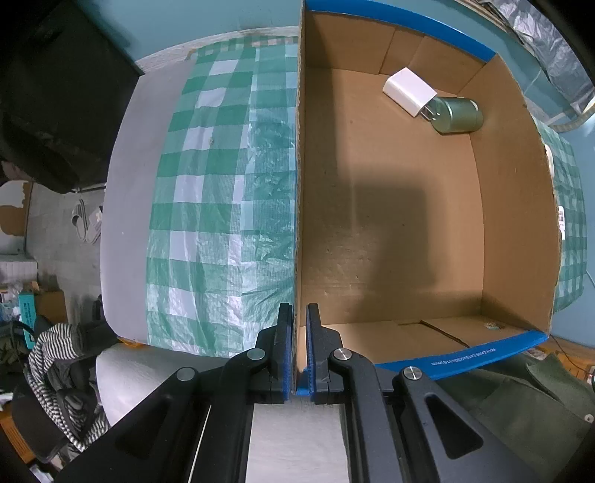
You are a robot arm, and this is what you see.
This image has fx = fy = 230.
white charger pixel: <409, 91>
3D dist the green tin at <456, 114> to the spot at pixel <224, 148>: 259 mm.
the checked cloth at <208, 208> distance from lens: 211 mm.
